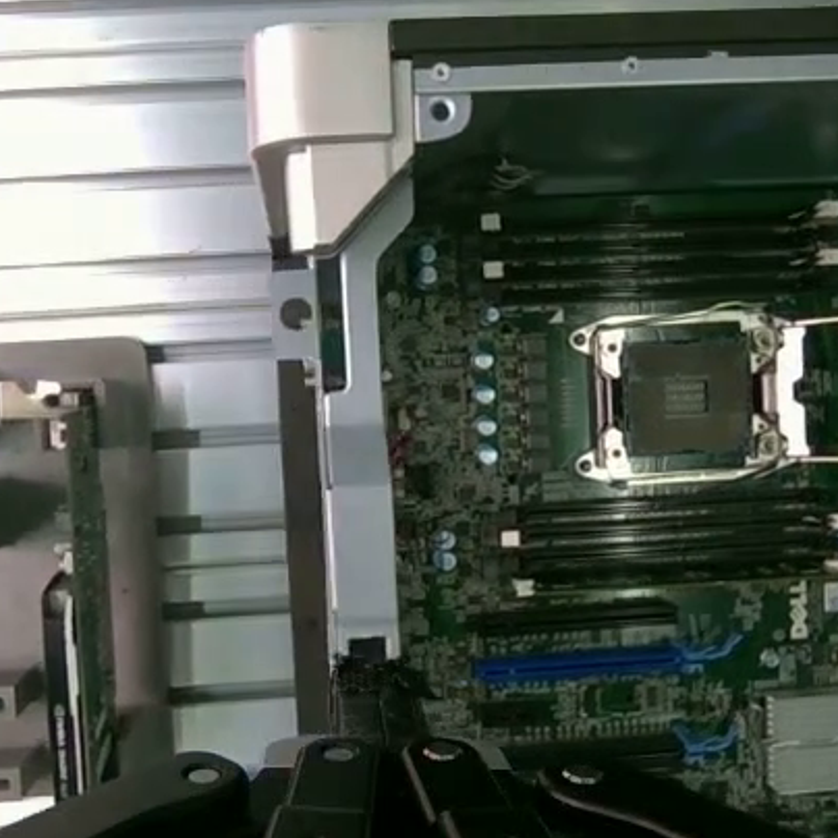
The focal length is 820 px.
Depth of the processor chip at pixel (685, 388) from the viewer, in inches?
14.2 in
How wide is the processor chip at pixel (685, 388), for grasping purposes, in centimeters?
5.8 cm
